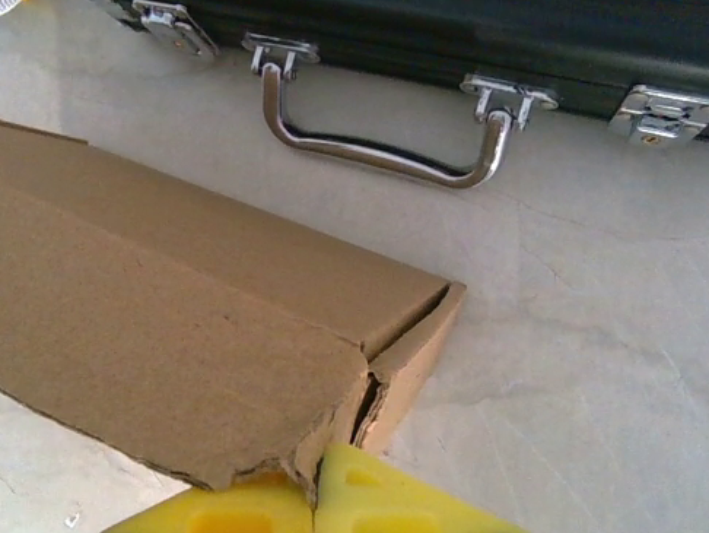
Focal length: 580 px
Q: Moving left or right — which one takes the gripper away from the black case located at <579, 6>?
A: Left
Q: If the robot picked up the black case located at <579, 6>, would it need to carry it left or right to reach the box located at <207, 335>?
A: Left
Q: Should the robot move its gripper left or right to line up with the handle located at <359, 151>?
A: Right
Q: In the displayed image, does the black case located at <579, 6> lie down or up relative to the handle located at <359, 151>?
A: Up
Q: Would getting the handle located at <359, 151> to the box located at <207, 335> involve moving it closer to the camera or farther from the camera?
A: Closer
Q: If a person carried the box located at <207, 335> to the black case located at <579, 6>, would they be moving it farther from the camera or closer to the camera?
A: Farther
